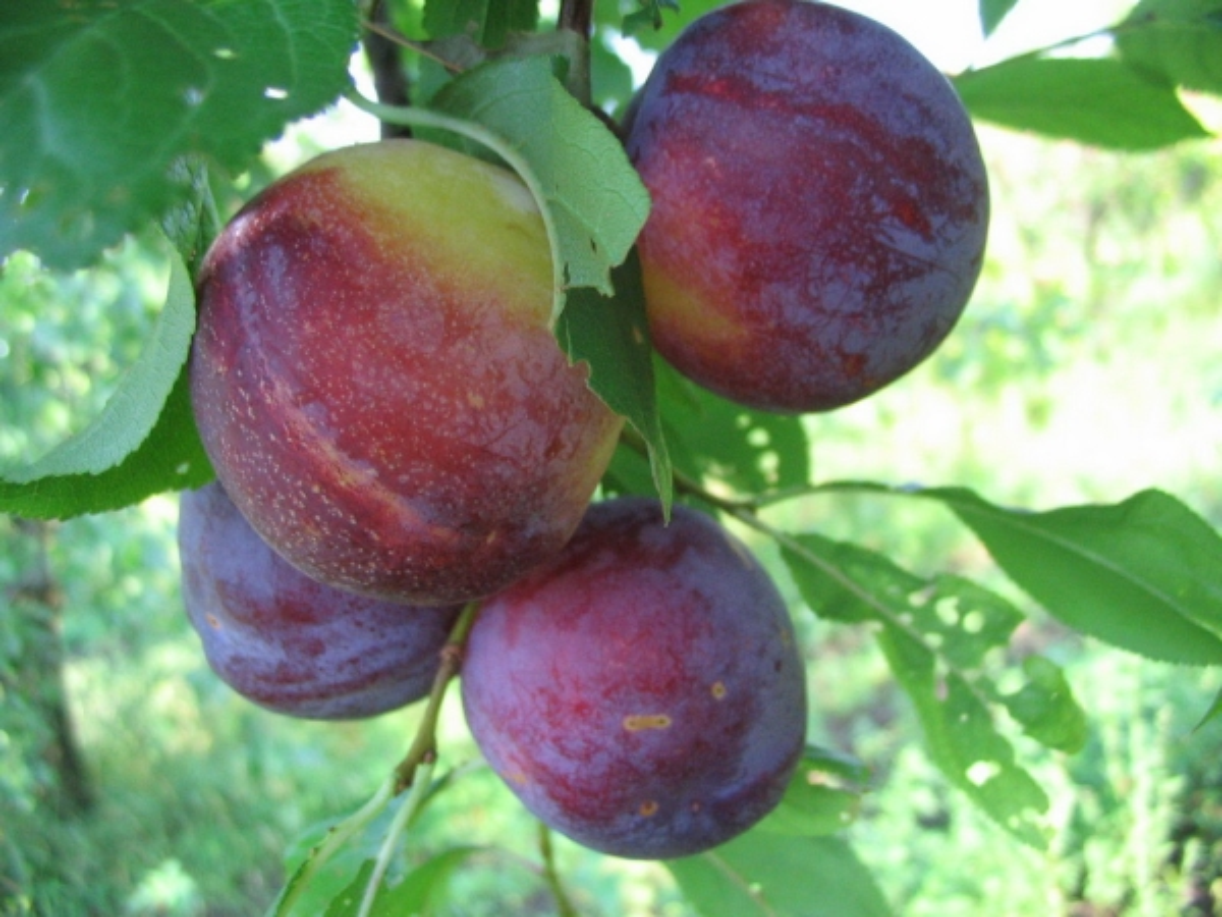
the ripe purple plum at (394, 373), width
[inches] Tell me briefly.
1.9 in
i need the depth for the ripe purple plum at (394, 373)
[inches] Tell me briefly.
6.6 in or so.
